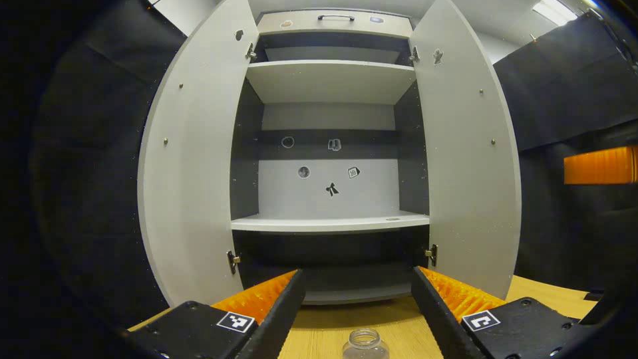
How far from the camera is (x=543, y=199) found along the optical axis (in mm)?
579

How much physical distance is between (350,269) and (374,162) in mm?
407

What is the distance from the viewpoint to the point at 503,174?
0.694 feet

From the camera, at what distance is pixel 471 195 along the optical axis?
0.29m

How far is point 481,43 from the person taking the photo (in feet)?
0.68

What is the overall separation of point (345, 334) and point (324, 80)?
777 mm

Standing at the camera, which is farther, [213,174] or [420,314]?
[420,314]

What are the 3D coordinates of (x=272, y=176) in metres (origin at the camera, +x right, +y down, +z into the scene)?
(-0.156, -0.011, 0.707)

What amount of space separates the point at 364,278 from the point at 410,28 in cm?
86.9

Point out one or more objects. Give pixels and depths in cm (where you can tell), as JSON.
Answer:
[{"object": "bench", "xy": [319, 347]}, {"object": "cabinet", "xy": [330, 134], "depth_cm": 70.9}]

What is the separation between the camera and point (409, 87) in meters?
0.56

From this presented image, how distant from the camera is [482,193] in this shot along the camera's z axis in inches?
10.15

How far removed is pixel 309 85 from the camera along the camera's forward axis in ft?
1.93

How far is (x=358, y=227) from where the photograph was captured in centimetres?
43.2

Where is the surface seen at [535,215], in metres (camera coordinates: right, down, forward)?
(1.017, 0.211, 0.621)

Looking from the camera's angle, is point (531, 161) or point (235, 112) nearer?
point (235, 112)

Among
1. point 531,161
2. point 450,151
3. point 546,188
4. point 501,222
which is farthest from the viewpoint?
point 531,161

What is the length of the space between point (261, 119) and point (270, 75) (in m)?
0.21
